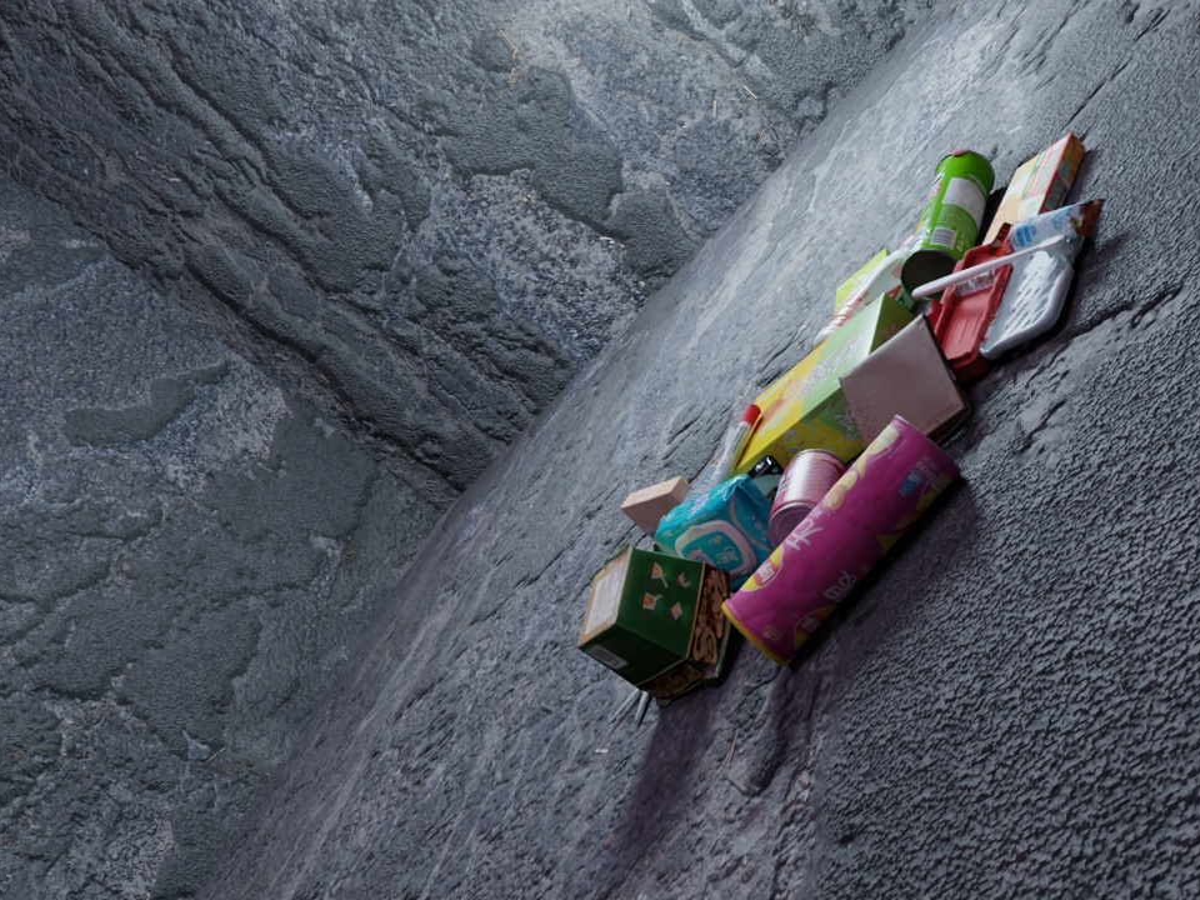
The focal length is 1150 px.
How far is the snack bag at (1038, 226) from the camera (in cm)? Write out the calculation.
Edge pixels: (986, 244), (1098, 219)
Actual size across the line of sight ≈ 10.3 cm
Apparent size = sqrt((1098 - 986)^2 + (244 - 219)^2) = 115 px
Distance = focal length * actual size / apparent size = 1150 * 10.3 / 115 = 103.0 cm
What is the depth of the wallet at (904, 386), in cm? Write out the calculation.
Edge pixels: (888, 339), (939, 442)
Actual size across the line of sight ≈ 10.0 cm
Apparent size = sqrt((939 - 888)^2 + (442 - 339)^2) = 115 px
Distance = focal length * actual size / apparent size = 1150 * 10.0 / 115 = 100.0 cm
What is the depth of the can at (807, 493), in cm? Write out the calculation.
Edge pixels: (839, 457), (769, 539)
Actual size across the line of sight ≈ 9.6 cm
Apparent size = sqrt((839 - 769)^2 + (539 - 457)^2) = 108 px
Distance = focal length * actual size / apparent size = 1150 * 9.6 / 108 = 102.2 cm
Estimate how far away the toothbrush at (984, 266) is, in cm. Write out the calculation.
Edge pixels: (912, 296), (1066, 234)
Actual size across the line of sight ≈ 15.4 cm
Apparent size = sqrt((1066 - 912)^2 + (296 - 234)^2) = 166 px
Distance = focal length * actual size / apparent size = 1150 * 15.4 / 166 = 106.7 cm
